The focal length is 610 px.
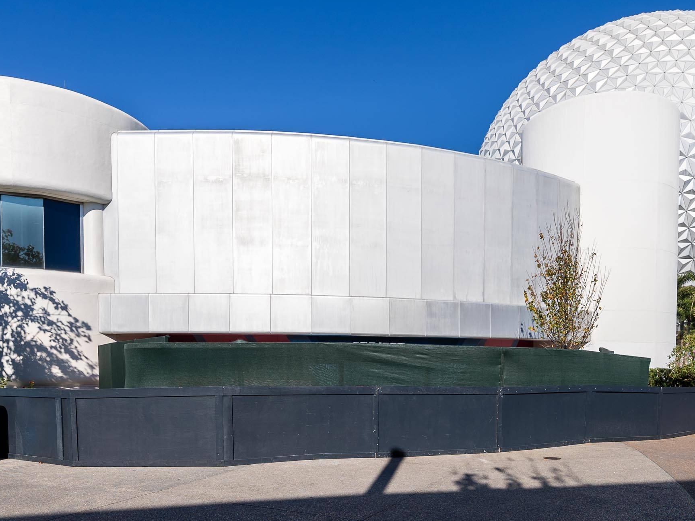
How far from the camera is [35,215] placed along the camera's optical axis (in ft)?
64.6

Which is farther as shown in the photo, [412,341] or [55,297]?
[412,341]

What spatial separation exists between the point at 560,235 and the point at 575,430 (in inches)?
552

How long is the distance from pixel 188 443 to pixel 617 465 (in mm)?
7513

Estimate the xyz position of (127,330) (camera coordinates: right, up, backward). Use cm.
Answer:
(-733, -233, -2040)

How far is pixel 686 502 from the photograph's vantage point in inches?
324

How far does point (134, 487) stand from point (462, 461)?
555 centimetres

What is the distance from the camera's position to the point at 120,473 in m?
9.83

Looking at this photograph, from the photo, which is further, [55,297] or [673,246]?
[673,246]

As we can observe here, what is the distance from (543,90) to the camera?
41.6 metres

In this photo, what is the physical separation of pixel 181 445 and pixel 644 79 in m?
37.0

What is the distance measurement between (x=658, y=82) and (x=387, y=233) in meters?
24.8

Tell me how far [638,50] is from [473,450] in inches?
1418

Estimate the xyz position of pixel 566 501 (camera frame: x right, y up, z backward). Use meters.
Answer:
(2.96, -3.25, -8.20)

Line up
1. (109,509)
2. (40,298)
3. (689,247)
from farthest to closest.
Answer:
(689,247)
(40,298)
(109,509)

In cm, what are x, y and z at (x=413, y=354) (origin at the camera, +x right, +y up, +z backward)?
(128, -182, -1180)

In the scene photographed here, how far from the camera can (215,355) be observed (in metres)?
11.0

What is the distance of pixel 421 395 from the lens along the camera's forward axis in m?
11.3

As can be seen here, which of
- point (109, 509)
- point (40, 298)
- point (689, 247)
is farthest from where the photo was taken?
point (689, 247)

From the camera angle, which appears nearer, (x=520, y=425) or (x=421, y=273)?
(x=520, y=425)

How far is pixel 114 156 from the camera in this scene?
829 inches

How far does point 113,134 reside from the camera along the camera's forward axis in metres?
21.1

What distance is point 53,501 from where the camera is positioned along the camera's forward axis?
26.7ft
